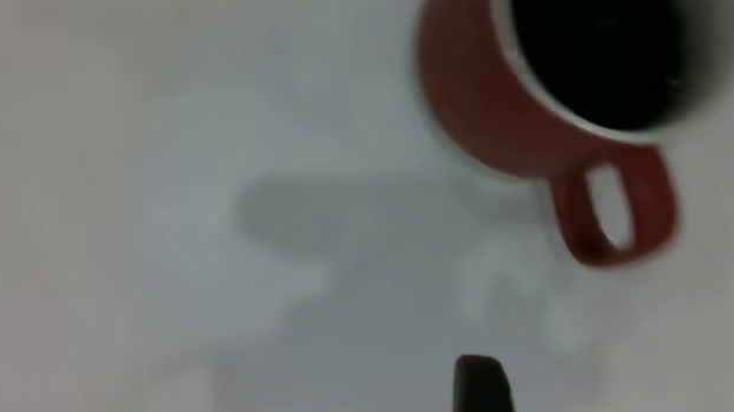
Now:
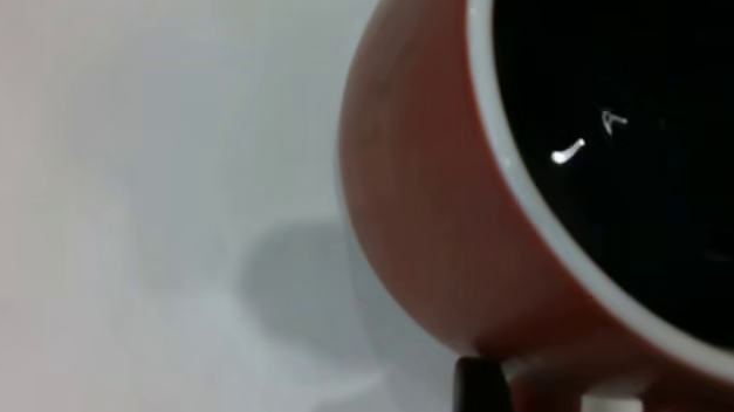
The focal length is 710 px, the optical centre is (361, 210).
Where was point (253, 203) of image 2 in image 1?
out of view
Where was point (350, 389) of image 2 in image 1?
[387, 11]
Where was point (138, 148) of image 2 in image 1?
out of view
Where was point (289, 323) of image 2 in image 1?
out of view
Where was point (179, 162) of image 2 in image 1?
out of view
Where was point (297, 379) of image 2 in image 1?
[356, 10]
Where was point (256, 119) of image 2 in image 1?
out of view
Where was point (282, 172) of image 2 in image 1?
out of view
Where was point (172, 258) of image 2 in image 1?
out of view
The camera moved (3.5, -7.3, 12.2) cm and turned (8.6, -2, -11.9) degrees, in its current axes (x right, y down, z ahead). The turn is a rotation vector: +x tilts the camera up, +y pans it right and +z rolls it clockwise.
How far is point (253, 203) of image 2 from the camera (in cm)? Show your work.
Same point in image 1: out of view, so can't triangulate
Depth ≈ 16.8 cm
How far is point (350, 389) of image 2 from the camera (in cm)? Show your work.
Same point in image 1: (387, 11)
Lens distortion: small
With the camera's turn undone = (387, 11) rotated by (-8.6, 2, 11.9) degrees = (439, 133)
Disparity in y = 133 - 389 = -256 px
Pixels from centre = 133 - 210 = -77 px
Depth = (focal length * move down - pixels from centre * move ahead) / disparity = (710 * (-7.3) - (-77) * 12.2) / (-256) = (-5183 - (-939.4)) / (-256) = -4243.6 / (-256) = 16.6 cm
